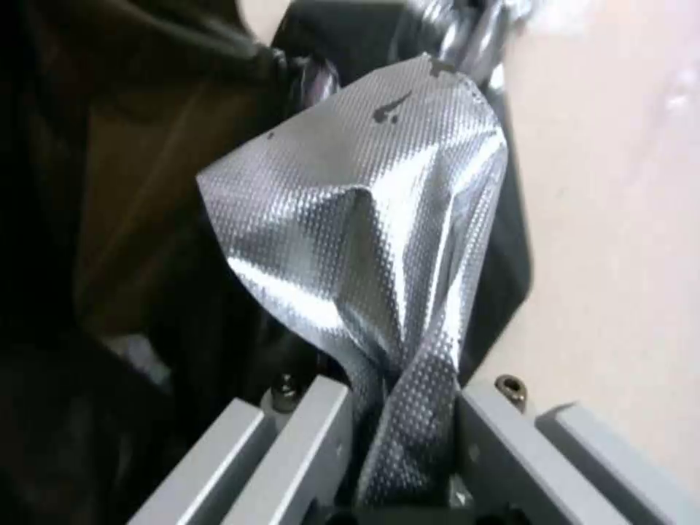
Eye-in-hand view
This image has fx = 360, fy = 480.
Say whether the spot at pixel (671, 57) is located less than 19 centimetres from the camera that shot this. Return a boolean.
false
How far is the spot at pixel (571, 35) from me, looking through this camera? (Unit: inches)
12 inches
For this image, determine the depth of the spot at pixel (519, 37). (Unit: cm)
30 centimetres
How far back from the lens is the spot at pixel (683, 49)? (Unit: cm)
28 centimetres
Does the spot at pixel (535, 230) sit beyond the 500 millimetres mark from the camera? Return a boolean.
false
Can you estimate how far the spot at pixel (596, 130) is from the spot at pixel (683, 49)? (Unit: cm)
7 centimetres
